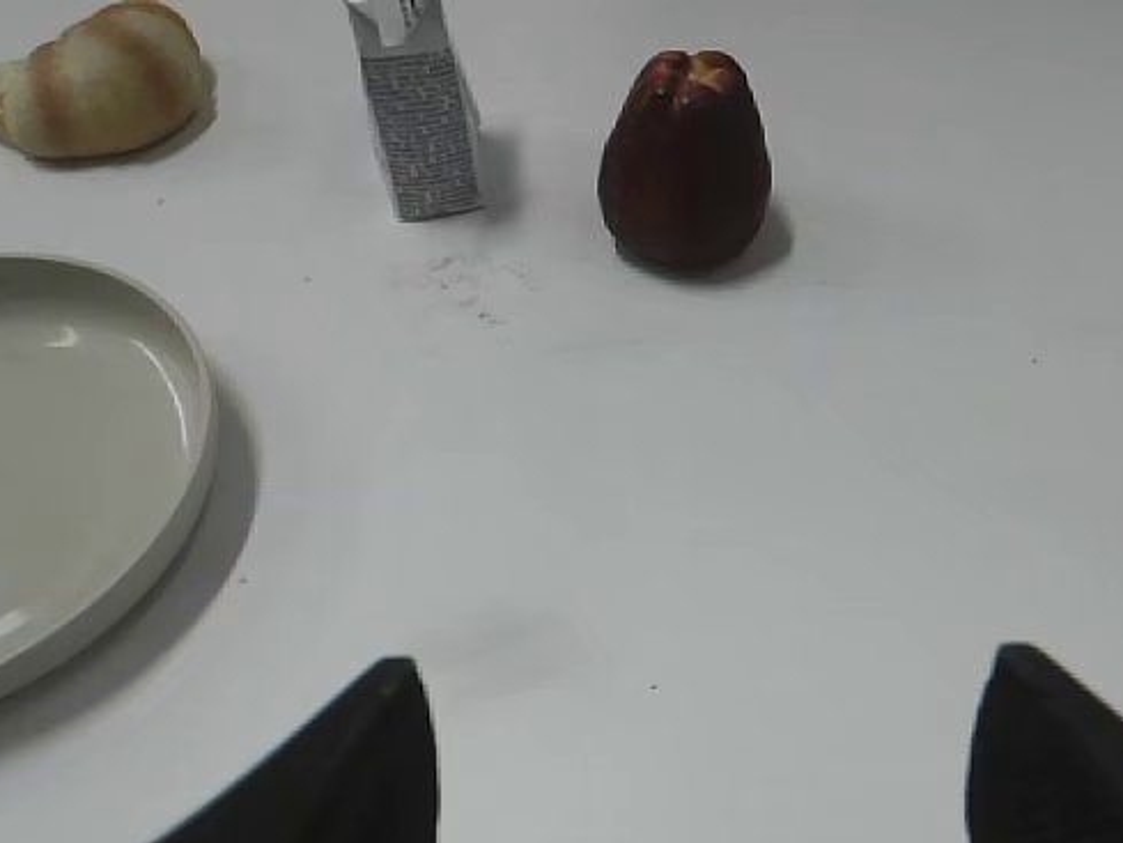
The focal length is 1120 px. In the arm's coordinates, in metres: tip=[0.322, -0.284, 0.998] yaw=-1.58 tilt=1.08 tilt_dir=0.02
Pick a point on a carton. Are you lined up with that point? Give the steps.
Carton: at (416, 102)
Where the gripper would land, going straight down: below the picture
Offset right in the picture: about -0.128 m
Offset up in the picture: about 0.389 m
Picture right, in the arm's axes = (cos(yaw), sin(yaw)) = (cos(-1.58), sin(-1.58)) = (-0.009, -1.000)
Picture up, in the arm's axes = (-sin(yaw), cos(yaw)) = (1.000, -0.009)
Move = offset right * picture right + offset up * picture up = -0.128 * (-0.009, -1.000) + 0.389 * (1.000, -0.009) = (0.390, 0.124) m
Target = tip + move = (0.322, -0.284) + (0.390, 0.124) = (0.712, -0.160) m
Length of the move = sqrt(0.390^2 + 0.124^2) = 0.409 m
Lined up (within 0.02 m)? 0.409 >= 0.02, so no
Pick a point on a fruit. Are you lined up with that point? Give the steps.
Fruit: at (683, 159)
Where the gripper would land, going straight down: below the picture
Offset right in the picture: about -0.012 m
Offset up in the picture: about 0.347 m
Picture right, in the arm's axes = (cos(yaw), sin(yaw)) = (cos(-1.58), sin(-1.58)) = (-0.009, -1.000)
Picture up, in the arm's axes = (-sin(yaw), cos(yaw)) = (1.000, -0.009)
Move = offset right * picture right + offset up * picture up = -0.012 * (-0.009, -1.000) + 0.347 * (1.000, -0.009) = (0.347, 0.009) m
Target = tip + move = (0.322, -0.284) + (0.347, 0.009) = (0.669, -0.275) m
Length of the move = sqrt(0.347^2 + 0.009^2) = 0.347 m
Lined up (within 0.02 m)? 0.347 >= 0.02, so no
